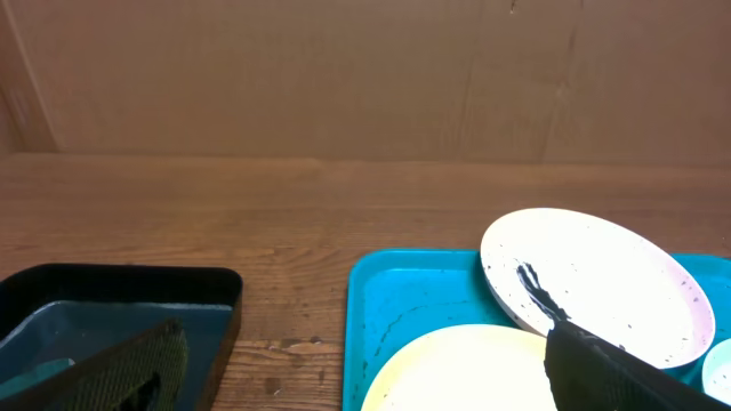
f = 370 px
| viewer distance to the tray at <412, 314> | 12.6 inches |
| viewer distance to the yellow-green plate at <458, 371> | 10.6 inches |
| viewer distance to the white plate at <594, 280> | 13.8 inches |
| viewer distance to pixel <586, 138> | 24.0 inches |
